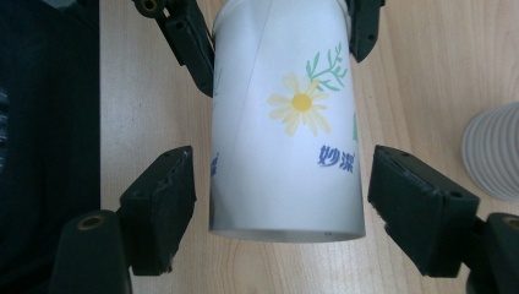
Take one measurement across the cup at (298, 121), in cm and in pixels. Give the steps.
Physical span: about 5.3 cm
Edge pixels: (212, 121), (356, 121)
Apparent span = 356 - 212 = 144 px
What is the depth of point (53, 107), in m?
0.221
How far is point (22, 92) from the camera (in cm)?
21.3
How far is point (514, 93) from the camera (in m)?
0.216
